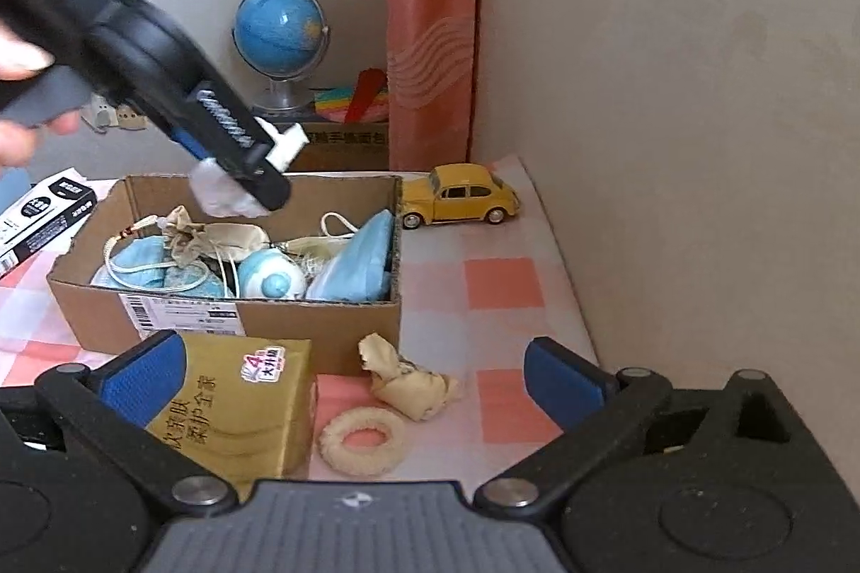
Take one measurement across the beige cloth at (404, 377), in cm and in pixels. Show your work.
Real size ≈ 2.7 cm
Edges: (390, 405), (413, 363)
Size in pixels = √((413 − 390)² + (405 − 363)²) = 48 px
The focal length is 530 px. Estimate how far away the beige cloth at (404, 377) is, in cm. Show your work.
Distance from the camera = focal length × real size / size in pixels = 530 × 2.7 / 48 = 29.8 cm
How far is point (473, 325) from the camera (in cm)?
35.0
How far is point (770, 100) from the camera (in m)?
0.15
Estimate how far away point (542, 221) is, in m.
0.45
